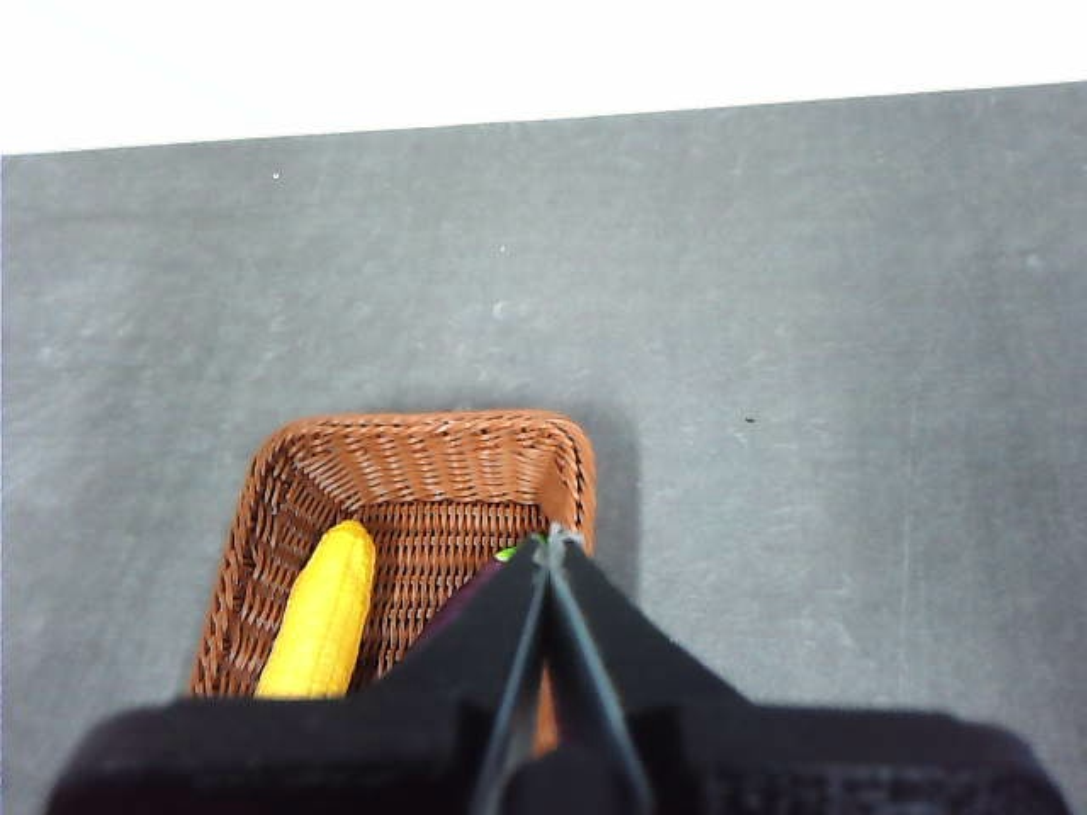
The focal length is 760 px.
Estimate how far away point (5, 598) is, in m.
0.467
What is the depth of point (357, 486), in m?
0.451
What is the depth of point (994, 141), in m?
0.550
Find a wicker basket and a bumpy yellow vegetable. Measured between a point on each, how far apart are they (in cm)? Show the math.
Wicker basket: pixel (447, 488), depth ~ 45.1 cm
Bumpy yellow vegetable: pixel (315, 649), depth ~ 37.9 cm
Offset across the image ~ 9.0 cm
Depth offset = 45.1 - 37.9 = 7.2 cm
Straight-line distance = sqrt(offset across the image**2 + depth offset**2) = sqrt(9.0**2 + 7.2**2) = 11.5 cm
